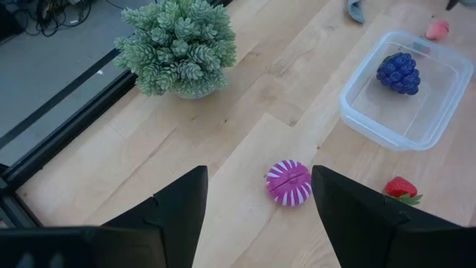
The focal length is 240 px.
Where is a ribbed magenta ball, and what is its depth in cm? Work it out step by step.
Position in the image: (288, 182)
Opposite edges: (288, 160), (288, 205)
Span in pixels = 205 - 160 = 45 px
True span ≈ 5.2 cm
Depth = focal length * true span / span in pixels = 240 * 5.2 / 45 = 27.7 cm
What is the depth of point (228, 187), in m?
0.314
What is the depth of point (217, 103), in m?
0.373
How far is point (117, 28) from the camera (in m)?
1.829
